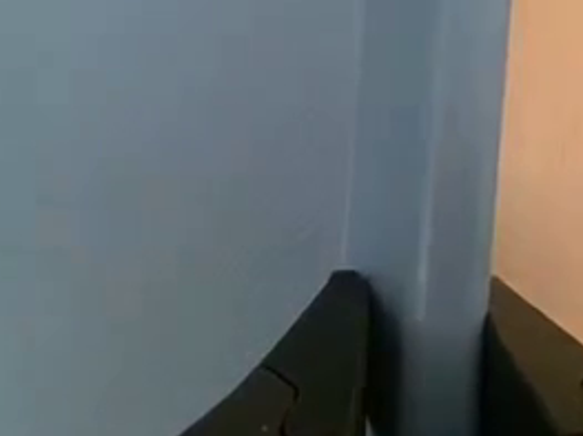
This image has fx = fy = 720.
The 3D distance between the point at 21,428 and the point at 224,233 comes to 5.3 cm.
Relative to the camera, the point at 83,229 sits at a depth of 14.1 cm.
The camera sees the point at 236,257 at a depth of 14.3 cm.
The point at 36,187 appears at a camera distance of 14.1 cm.
In this photo, of the point at 160,388 and the point at 271,397, the more distant one is the point at 160,388.
From where the picture was taken, the point at 21,428 is about 14.0 cm away.
Relative to the camera, the point at 224,233 sits at a depth of 14.3 cm.
The point at 271,397 and the point at 83,229 sit about 8.4 cm from each other.
